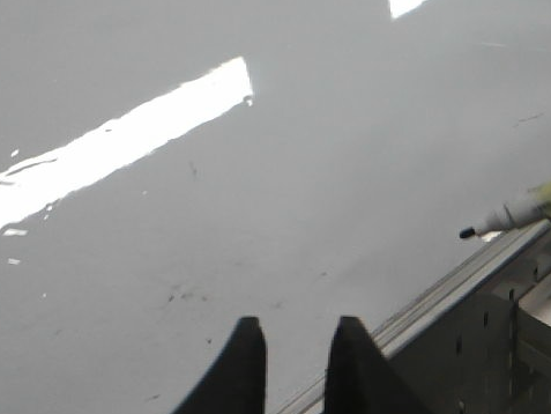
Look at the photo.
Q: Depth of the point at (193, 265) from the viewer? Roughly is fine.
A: ~35 centimeters
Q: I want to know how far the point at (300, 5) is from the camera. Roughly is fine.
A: ~44 centimeters
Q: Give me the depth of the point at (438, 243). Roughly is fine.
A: ~40 centimeters
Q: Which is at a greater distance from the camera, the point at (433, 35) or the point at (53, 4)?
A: The point at (433, 35)
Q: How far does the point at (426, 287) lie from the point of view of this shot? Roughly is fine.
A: ~38 centimeters
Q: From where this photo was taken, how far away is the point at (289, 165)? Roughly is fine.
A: ~39 centimeters
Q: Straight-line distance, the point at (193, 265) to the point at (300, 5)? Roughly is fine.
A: ~23 centimeters
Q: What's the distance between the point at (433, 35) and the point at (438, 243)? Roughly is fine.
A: ~18 centimeters
